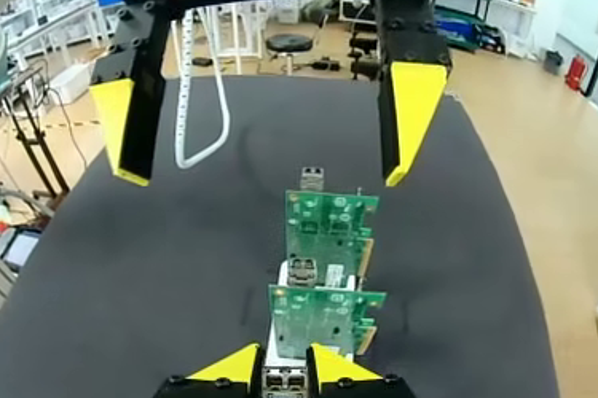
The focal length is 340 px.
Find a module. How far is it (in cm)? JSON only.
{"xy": [310, 316], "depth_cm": 20.7}
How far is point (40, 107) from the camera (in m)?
2.27
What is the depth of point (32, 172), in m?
1.74
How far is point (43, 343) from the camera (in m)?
0.29
